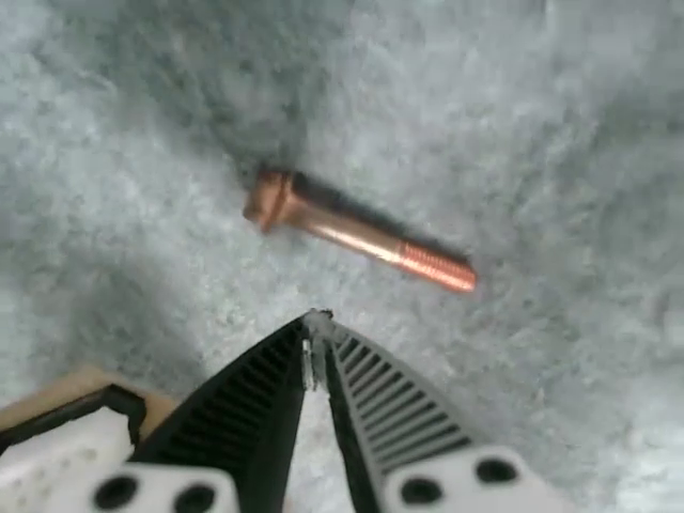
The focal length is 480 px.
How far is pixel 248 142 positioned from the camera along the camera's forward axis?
0.135 m

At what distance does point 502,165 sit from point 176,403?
0.445 feet

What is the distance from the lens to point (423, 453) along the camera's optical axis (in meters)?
0.083

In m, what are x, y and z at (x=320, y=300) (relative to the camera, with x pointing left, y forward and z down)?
(0.007, 0.155, 0.015)

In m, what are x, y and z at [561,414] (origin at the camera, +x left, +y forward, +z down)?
(-0.078, 0.170, 0.056)

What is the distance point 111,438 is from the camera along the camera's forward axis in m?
0.159

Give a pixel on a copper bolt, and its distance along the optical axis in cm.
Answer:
(358, 231), 13.8 cm

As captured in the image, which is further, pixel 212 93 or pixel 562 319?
pixel 562 319

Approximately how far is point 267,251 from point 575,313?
10.0cm

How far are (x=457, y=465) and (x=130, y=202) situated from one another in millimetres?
115

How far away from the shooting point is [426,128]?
134 mm

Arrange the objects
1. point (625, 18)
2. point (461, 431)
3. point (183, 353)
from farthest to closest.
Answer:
point (183, 353) → point (625, 18) → point (461, 431)

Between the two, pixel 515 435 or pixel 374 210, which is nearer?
pixel 374 210

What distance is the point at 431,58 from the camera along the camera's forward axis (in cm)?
12.7

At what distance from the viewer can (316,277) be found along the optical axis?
15.2cm

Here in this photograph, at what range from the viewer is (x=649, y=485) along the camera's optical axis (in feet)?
0.599

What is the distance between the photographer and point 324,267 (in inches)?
5.92

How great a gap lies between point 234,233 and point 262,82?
4.4 centimetres
